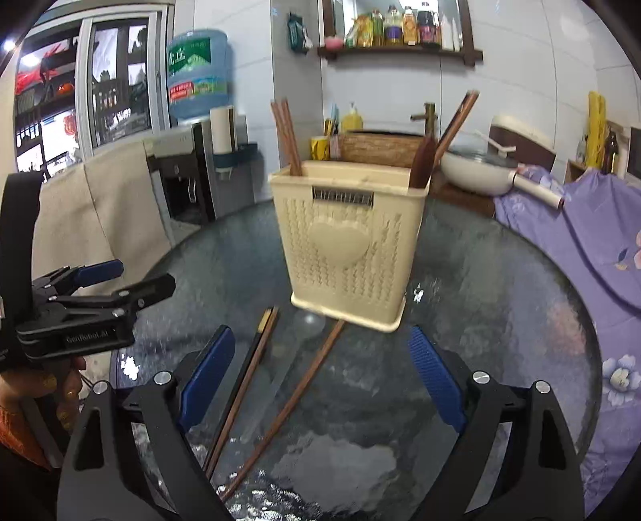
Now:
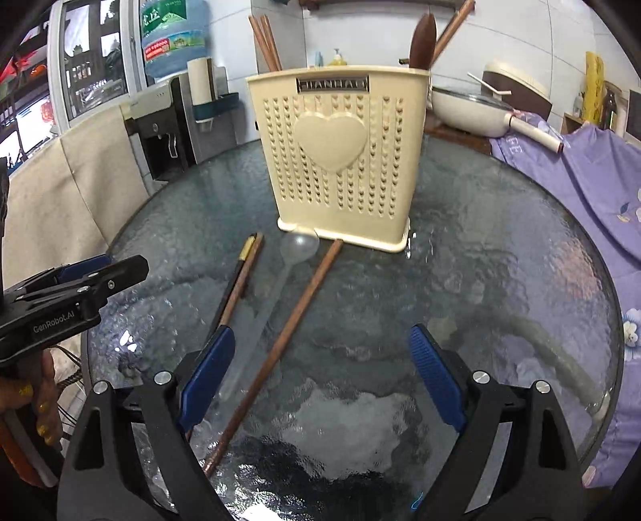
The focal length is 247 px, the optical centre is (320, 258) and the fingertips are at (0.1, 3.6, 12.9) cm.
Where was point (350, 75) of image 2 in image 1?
[358, 191]
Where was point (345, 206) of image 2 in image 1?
[349, 293]
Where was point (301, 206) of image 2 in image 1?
[312, 288]
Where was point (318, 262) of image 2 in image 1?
[325, 338]
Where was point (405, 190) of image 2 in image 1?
[400, 282]
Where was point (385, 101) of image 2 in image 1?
[386, 215]
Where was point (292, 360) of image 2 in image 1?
[300, 417]
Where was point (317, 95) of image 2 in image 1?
[329, 203]
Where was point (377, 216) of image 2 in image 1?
[375, 302]
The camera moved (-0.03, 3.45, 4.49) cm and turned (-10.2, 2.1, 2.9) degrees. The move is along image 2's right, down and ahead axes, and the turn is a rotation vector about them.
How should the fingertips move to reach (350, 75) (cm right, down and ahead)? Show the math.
Match in image 1: (358, 191)
Lens distortion: too large to triangulate
Estimated depth ≈ 13.0 cm
Right of the camera ≈ 2.0 cm
Down from the camera ≈ -12.1 cm
Offset = (right, down, depth) − fingertips = (2.0, -12.1, 13.0) − (0.1, 3.6, 12.9) = (1.9, -15.7, 0.1) cm
Between the fingers? no
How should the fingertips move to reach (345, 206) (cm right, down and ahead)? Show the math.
Match in image 1: (349, 293)
Lens distortion: small
Corrected for the turn = (349, 293) rotated by (10.2, -2.1, -2.9) degrees = (340, 247)
Disparity in y = 247 − 206 = 41 px
Pixels from centre = 247 − 258 = -11 px
Depth = (focal length × move down − pixels from centre × move ahead) / disparity = (247 × 3.45 − (-11) × 4.49) / 41 = (852.15 − (-49.39)) / 41 = 901.54 / 41 = 22.0 cm
Right of the camera = (x − centre x) × depth / focal length = (345 − 320) × 22.0 / 247 = 2.2 cm
Down from the camera = (y − centre y) × depth / focal length = (206 − 258) × 22.0 / 247 = -4.6 cm
Offset = (right, down, depth) − fingertips = (2.2, -4.6, 22.0) − (0.1, 3.6, 12.9) = (2.1, -8.2, 9.1) cm
Between the fingers? no
